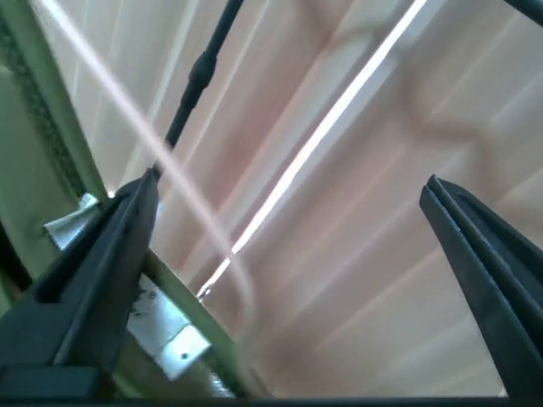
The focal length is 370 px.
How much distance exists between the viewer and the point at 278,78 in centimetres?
63.3

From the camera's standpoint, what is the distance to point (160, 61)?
826 mm

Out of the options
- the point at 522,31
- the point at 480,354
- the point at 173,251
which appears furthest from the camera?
the point at 173,251

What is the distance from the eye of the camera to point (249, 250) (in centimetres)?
85.6

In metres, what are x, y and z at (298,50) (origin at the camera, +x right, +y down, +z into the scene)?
(0.044, -0.248, 0.592)

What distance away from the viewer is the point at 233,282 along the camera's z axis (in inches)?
36.32

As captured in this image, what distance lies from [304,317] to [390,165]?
0.406m

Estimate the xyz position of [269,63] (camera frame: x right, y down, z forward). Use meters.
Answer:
(-0.002, -0.250, 0.654)

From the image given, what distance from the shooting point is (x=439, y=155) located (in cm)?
53.5

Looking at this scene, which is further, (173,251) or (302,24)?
(173,251)

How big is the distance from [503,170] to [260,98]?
40.8 cm

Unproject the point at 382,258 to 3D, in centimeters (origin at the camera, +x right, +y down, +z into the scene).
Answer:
(19.8, 9.8, 65.0)

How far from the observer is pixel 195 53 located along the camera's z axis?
746mm

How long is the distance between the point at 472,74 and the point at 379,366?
0.564 metres

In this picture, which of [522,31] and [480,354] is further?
[480,354]

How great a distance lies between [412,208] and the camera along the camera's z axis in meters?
0.596

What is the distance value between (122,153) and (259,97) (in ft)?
1.822

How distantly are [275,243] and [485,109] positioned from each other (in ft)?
1.541

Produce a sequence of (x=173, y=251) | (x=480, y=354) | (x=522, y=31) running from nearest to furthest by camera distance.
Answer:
(x=522, y=31) → (x=480, y=354) → (x=173, y=251)

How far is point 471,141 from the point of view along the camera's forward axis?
50.4 cm

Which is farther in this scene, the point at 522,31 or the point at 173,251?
the point at 173,251

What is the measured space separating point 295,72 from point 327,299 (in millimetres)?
449

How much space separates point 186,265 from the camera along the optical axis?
1.021 meters
